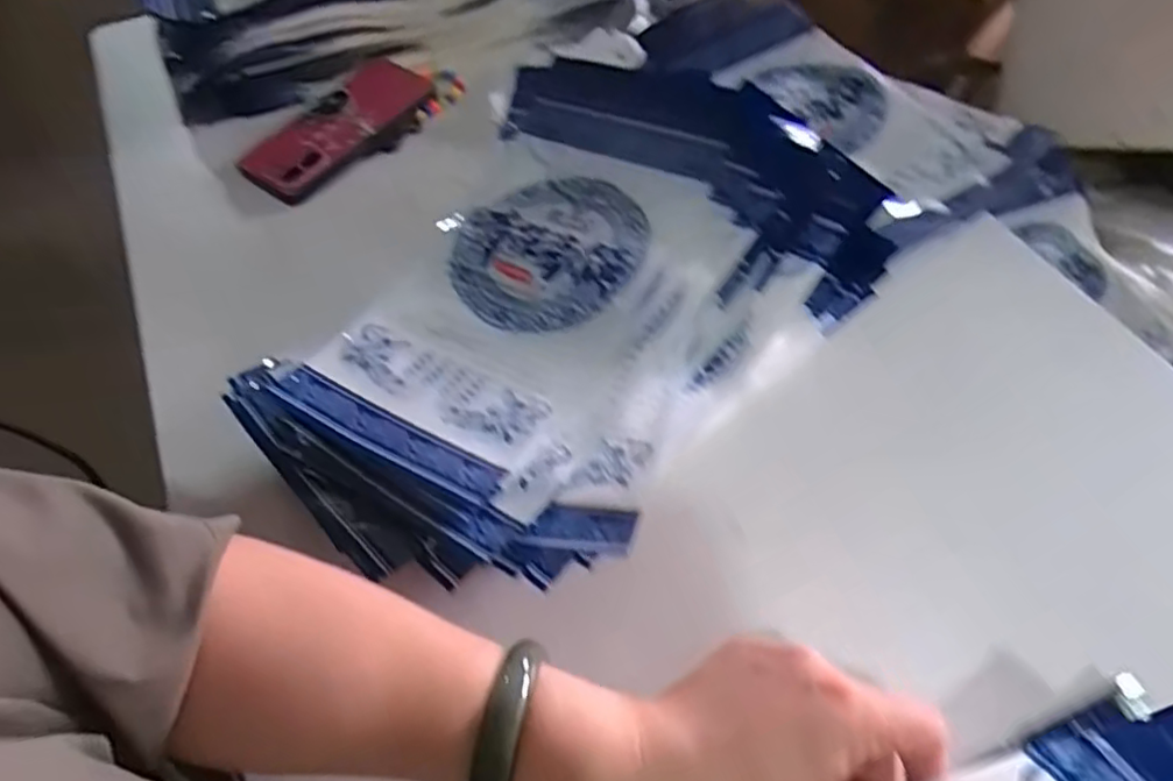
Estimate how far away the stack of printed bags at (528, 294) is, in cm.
44.6
